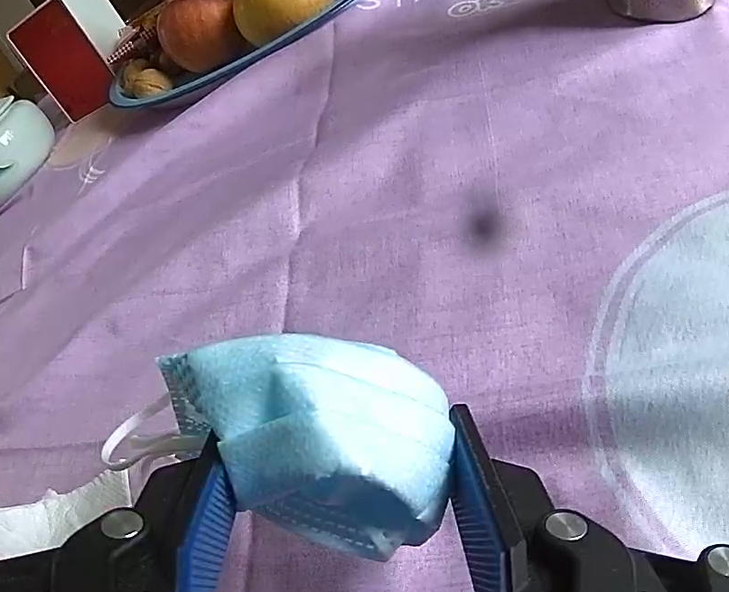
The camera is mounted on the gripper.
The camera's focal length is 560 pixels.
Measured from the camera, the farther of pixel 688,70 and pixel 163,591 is pixel 688,70.
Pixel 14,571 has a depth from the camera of 65mm.
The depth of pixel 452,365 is 174mm.
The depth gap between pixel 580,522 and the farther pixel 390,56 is 253mm.
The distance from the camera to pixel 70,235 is 352mm.
